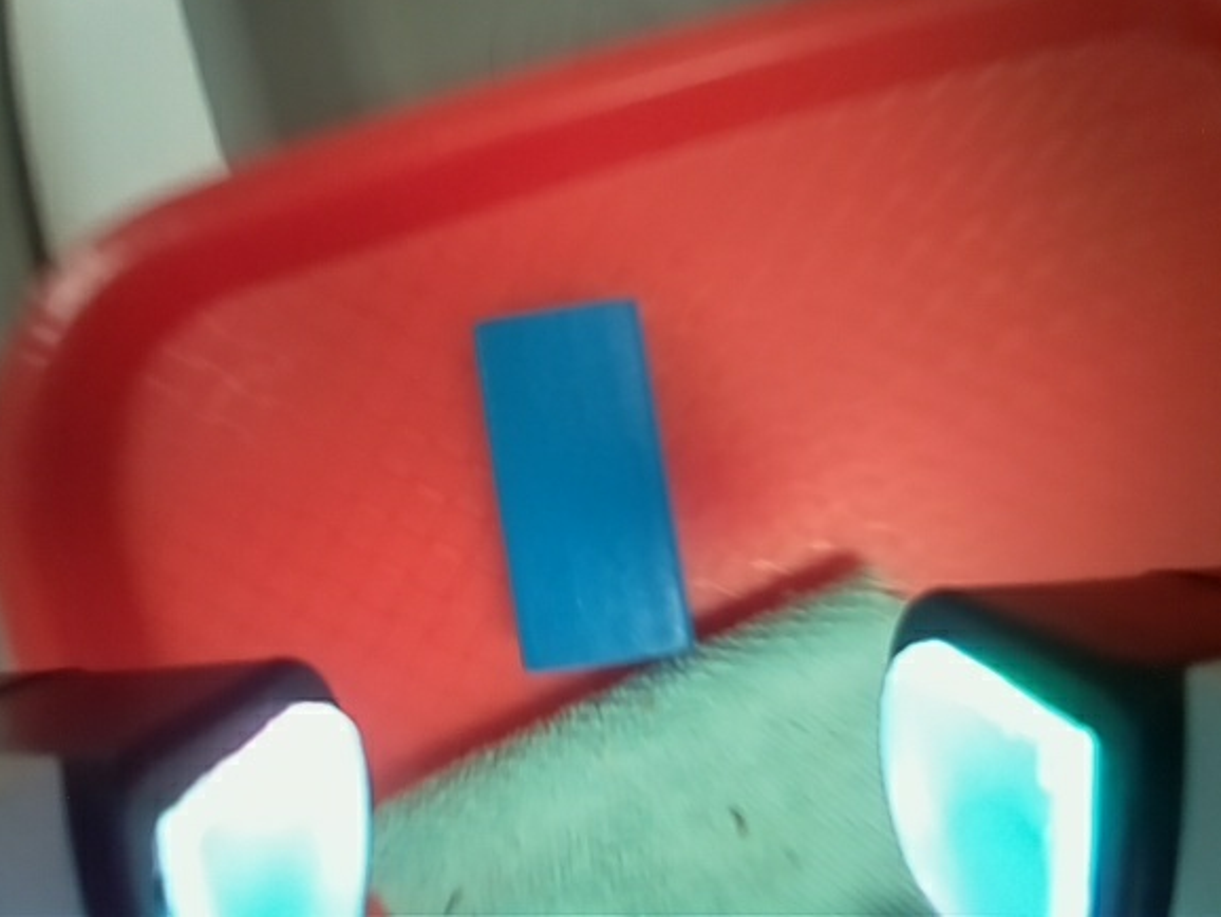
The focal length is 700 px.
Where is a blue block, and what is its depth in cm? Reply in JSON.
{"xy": [584, 499], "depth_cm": 12.2}
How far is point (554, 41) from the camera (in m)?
0.14
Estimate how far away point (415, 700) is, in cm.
12.7
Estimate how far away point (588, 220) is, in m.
0.13
